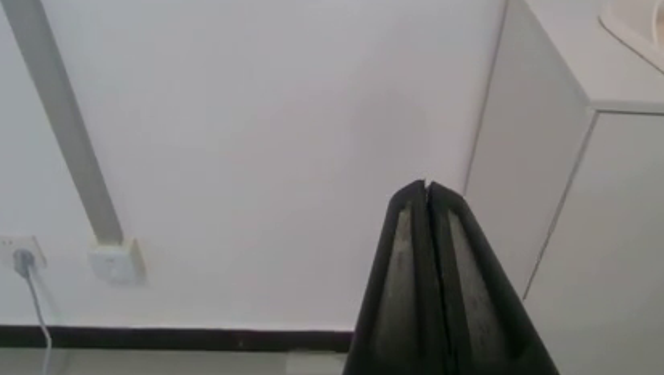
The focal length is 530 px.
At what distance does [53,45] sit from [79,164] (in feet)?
0.600

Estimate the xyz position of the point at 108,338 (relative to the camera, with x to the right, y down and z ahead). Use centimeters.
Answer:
(-46.7, 31.8, 111.8)

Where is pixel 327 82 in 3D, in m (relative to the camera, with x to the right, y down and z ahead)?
(-0.007, -0.151, 0.775)

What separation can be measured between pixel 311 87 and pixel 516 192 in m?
0.336

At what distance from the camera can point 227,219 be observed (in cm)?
93.0

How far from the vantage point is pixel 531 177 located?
57.4cm

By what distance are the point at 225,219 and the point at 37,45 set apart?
14.55 inches

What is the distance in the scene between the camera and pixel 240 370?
3.668 feet

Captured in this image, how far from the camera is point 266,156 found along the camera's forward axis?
2.794 ft

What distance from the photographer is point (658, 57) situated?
0.481 m

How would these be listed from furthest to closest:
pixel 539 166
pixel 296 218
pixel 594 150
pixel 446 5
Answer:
pixel 296 218 > pixel 446 5 > pixel 539 166 > pixel 594 150

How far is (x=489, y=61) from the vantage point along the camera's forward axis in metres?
0.750

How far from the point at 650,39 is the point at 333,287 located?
71.1 cm

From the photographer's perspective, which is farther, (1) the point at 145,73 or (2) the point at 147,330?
(2) the point at 147,330

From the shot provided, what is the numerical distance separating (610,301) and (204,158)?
62.4cm

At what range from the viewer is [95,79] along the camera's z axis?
2.563ft

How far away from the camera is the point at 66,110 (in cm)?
79.4

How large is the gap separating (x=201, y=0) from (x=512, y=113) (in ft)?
1.400

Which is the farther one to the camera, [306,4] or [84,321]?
[84,321]

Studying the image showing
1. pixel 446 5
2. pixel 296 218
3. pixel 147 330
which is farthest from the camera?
pixel 147 330

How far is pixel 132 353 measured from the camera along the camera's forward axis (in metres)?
1.138

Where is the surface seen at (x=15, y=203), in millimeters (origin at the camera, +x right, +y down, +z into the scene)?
(-525, 29, 914)

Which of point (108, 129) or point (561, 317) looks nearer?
point (561, 317)
